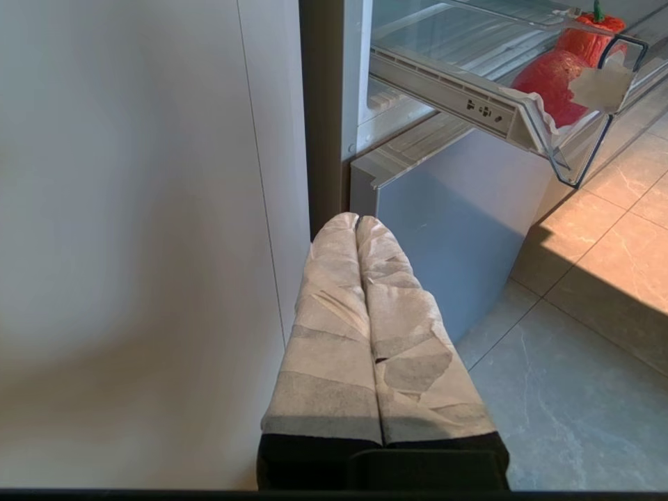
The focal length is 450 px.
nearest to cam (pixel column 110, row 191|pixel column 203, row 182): pixel column 110, row 191
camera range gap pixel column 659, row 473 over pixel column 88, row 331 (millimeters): 636
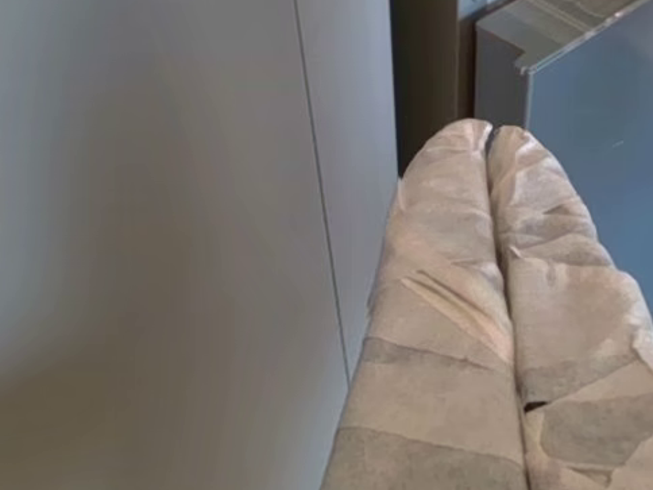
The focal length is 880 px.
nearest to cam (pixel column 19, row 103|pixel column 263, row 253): pixel column 19, row 103
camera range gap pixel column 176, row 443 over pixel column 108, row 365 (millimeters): 97
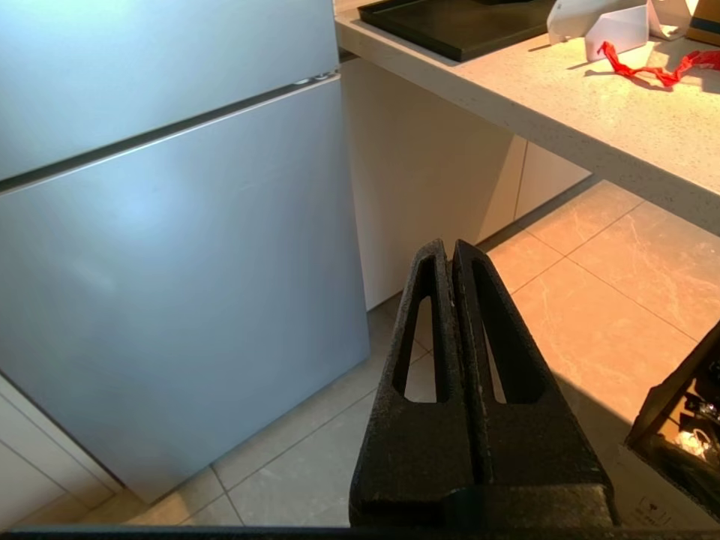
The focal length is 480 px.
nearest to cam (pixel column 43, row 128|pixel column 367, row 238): pixel column 43, row 128
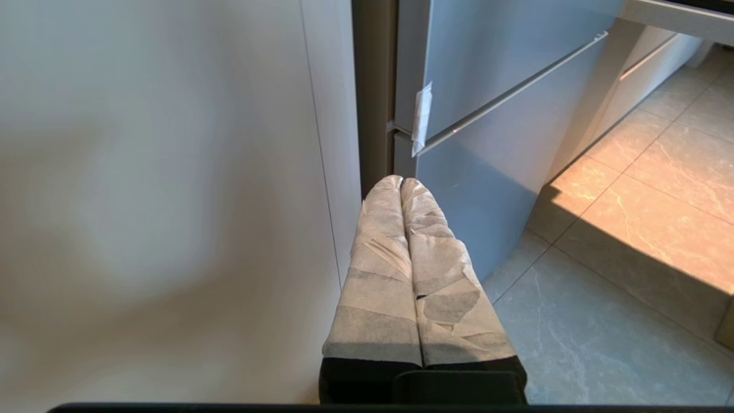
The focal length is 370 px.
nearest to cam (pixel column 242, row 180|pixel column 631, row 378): pixel column 242, row 180
